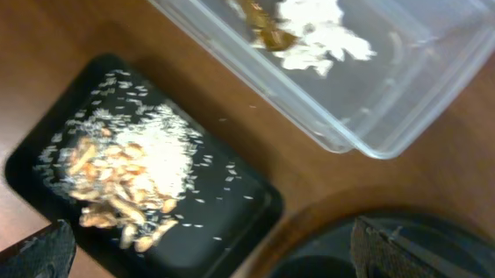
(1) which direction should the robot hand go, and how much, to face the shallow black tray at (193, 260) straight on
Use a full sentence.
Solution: Before approaching the shallow black tray at (193, 260), the arm must first move 2.6 centimeters to the left and 21.7 centimeters down.
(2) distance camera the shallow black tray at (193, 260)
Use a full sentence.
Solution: The camera depth at the shallow black tray at (193, 260) is 34.4 centimeters.
